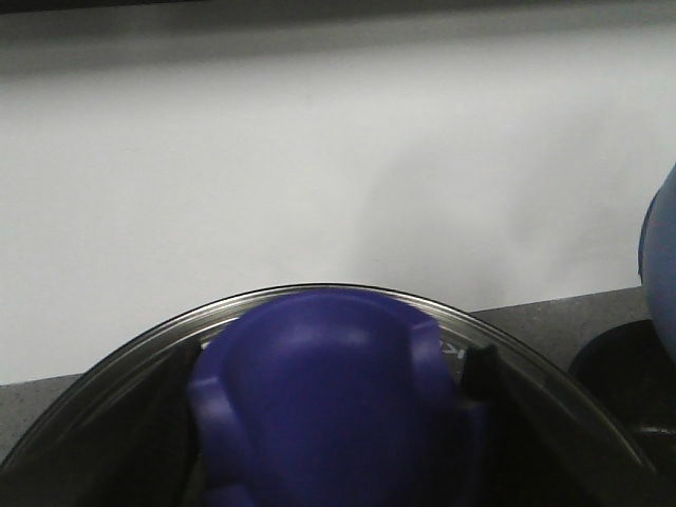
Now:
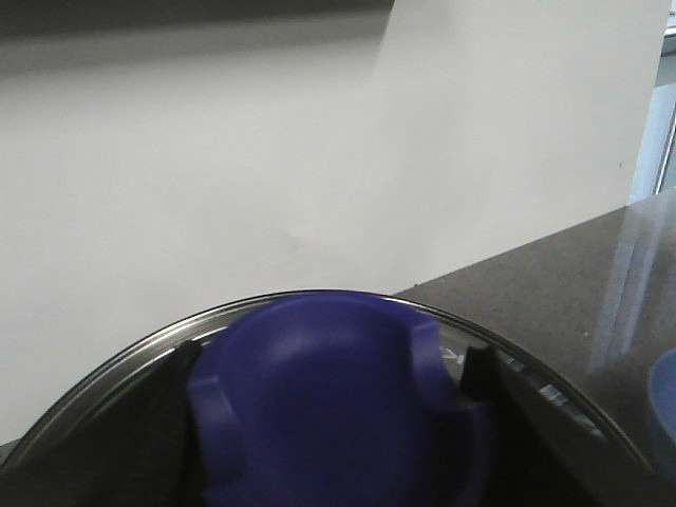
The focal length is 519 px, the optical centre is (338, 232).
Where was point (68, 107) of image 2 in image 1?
[471, 78]
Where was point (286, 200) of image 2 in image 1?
[614, 176]
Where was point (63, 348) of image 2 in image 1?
[406, 269]
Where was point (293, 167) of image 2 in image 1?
[630, 146]
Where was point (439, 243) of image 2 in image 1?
out of view
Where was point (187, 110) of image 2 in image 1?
[558, 86]
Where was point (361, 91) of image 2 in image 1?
out of view
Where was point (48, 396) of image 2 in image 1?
hidden
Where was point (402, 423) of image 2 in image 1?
on the gripper
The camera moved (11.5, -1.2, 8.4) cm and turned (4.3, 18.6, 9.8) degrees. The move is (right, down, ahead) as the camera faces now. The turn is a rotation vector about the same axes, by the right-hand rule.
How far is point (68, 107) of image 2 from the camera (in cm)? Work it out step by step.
In image 1: (471, 78)
Lens distortion: small
With the camera's turn undone = (471, 78) rotated by (-4.3, -18.6, -9.8) degrees = (276, 117)
Shift in x = 276 - 68 = 208 px
Pixels from centre = 276 - 338 = -62 px
Depth = (focal length * move right - pixels from centre * move ahead) / shift = (519 * 11.5 - (-62) * 8.4) / 208 = (5968.5 - (-520.8)) / 208 = 6489.3 / 208 = 31.2 cm
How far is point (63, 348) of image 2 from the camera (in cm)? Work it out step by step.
In image 1: (406, 269)
Lens distortion: small
With the camera's turn undone = (406, 269) rotated by (-4.3, -18.6, -9.8) degrees = (245, 311)
Shift in x = 245 - 63 = 182 px
Pixels from centre = 245 - 338 = -93 px
Depth = (focal length * move right - pixels from centre * move ahead) / shift = (519 * 11.5 - (-93) * 8.4) / 182 = (5968.5 - (-781.2)) / 182 = 6749.7 / 182 = 37.1 cm
